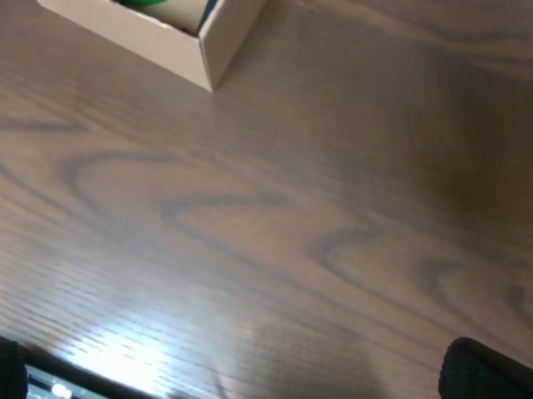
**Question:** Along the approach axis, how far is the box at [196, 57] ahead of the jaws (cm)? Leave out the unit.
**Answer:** 28.8

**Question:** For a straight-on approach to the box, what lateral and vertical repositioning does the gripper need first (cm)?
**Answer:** left: 2.8, up: 4.0

